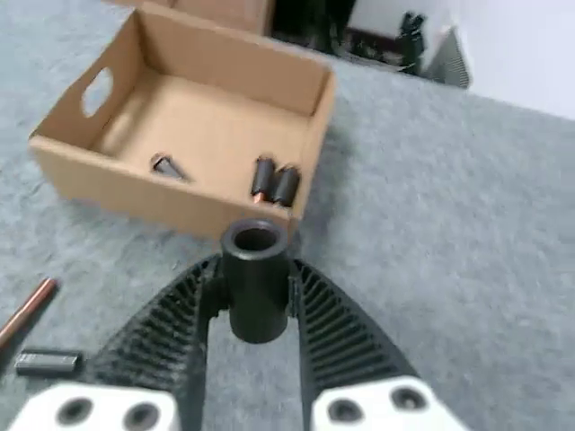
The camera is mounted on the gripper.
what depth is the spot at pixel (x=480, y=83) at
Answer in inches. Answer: 40.0 inches
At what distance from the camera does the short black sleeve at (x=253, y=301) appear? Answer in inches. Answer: 4.7 inches
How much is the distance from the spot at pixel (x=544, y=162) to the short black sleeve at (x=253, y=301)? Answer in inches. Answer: 16.6 inches
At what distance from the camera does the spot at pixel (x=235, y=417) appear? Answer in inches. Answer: 10.4 inches
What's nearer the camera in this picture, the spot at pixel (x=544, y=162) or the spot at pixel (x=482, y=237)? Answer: the spot at pixel (x=482, y=237)
